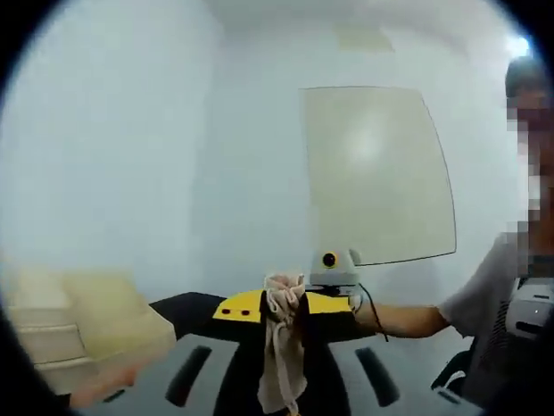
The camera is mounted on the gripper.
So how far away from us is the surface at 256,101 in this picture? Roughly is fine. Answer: 0.80 m.
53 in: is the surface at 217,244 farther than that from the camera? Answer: No.
